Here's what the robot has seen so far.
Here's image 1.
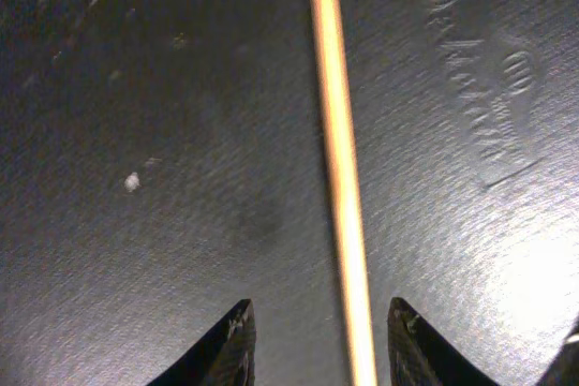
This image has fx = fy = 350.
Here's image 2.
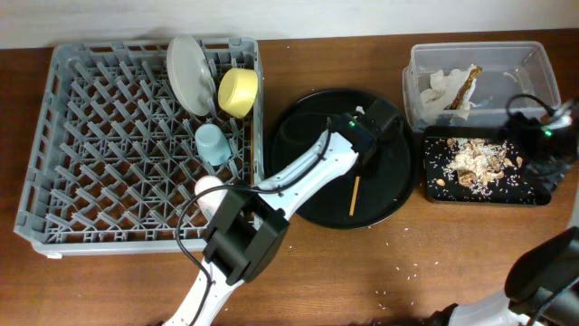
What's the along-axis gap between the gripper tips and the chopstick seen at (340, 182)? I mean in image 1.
4.7cm
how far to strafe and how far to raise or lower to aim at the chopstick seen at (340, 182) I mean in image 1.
right 0.7cm / up 1.9cm
